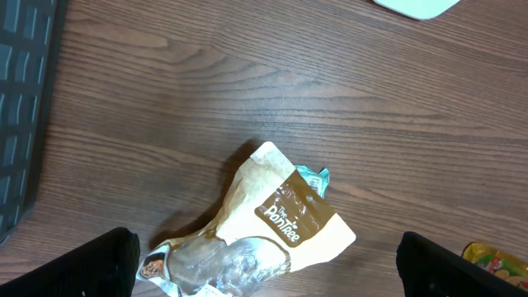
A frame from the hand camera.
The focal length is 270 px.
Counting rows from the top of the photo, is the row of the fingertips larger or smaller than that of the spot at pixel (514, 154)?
larger
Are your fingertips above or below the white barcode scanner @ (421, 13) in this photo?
below
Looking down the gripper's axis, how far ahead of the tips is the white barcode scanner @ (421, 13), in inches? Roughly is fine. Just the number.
12
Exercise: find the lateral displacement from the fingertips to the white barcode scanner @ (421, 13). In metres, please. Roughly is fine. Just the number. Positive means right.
+0.19
